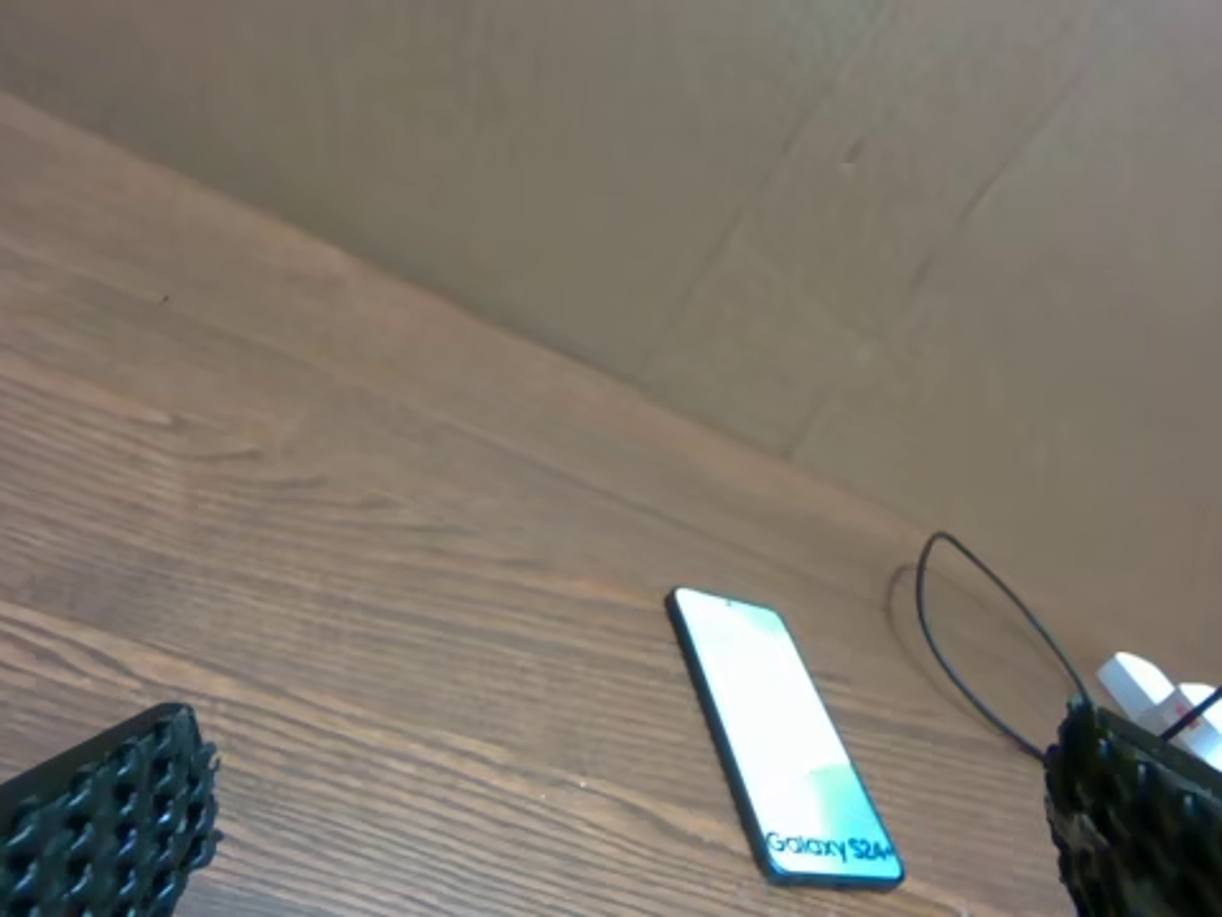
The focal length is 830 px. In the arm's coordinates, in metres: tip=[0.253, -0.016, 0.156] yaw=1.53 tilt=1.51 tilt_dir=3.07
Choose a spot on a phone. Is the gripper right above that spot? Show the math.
Phone: at (813, 818)
Spot straight below the gripper: below the picture
Gap right in the picture ≈ 0.191 m
Gap up in the picture ≈ 0.164 m
Picture right, in the arm's axes = (cos(yaw), sin(yaw)) = (cos(1.53), sin(1.53)) = (0.041, 0.999)
Picture up, in the arm's axes = (-sin(yaw), cos(yaw)) = (-0.999, 0.041)
Move = gap right × picture right + gap up × picture up = 0.191 × (0.041, 0.999) + 0.164 × (-0.999, 0.041) = (-0.156, 0.198) m
Goal = tip + move = (0.253, -0.016) + (-0.156, 0.198) = (0.097, 0.182) m
Distance to move = √((-0.156)² + 0.198²) = 0.252 m
Lined up (within 0.02 m)? 0.252 ≥ 0.02, so no
